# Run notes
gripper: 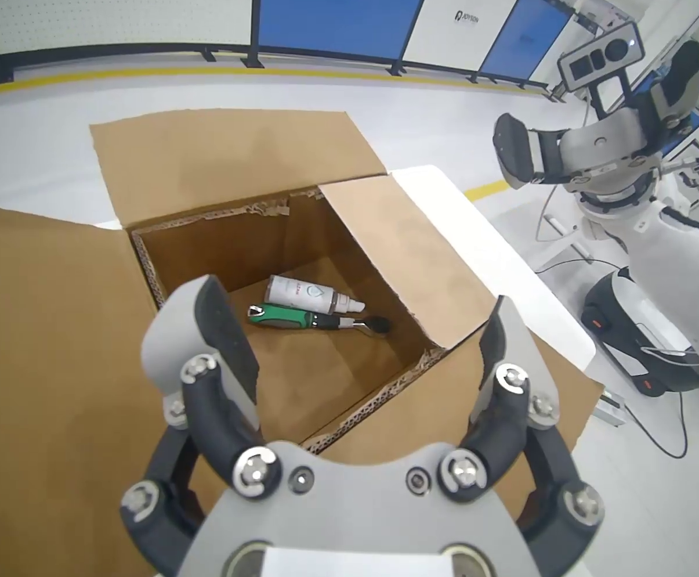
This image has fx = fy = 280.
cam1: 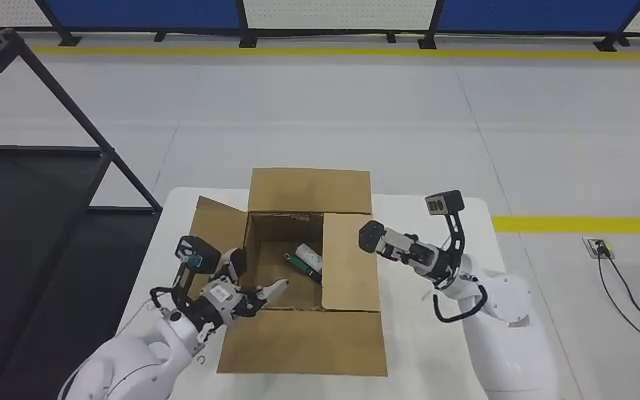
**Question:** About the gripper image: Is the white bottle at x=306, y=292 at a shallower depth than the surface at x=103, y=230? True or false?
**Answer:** False.

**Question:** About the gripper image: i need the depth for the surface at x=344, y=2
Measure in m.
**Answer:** 2.09 m.

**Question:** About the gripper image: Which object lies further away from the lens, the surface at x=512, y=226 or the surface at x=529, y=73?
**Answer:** The surface at x=529, y=73.

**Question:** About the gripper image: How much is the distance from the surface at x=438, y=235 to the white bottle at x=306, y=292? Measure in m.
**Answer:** 0.19 m.

